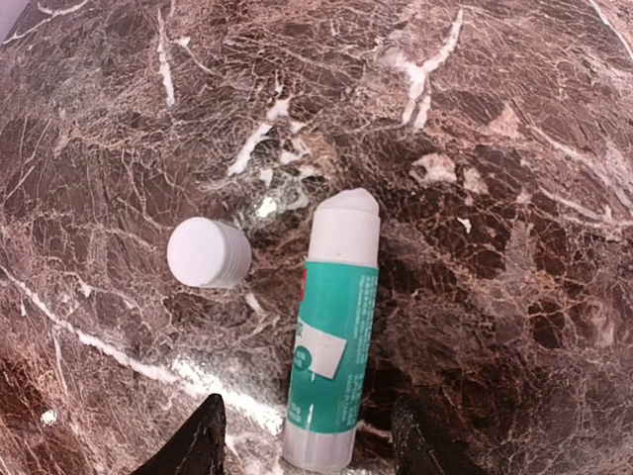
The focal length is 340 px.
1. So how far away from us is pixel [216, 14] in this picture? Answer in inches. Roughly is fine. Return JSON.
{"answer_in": 6}
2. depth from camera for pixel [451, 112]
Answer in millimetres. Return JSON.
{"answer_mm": 115}
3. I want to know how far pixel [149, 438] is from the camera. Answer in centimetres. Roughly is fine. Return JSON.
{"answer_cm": 13}
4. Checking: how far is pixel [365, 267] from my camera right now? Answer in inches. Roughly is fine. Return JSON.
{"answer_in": 4}
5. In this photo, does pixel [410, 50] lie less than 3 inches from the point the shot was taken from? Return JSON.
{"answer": false}
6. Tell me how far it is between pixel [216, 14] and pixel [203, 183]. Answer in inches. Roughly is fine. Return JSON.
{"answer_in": 4}
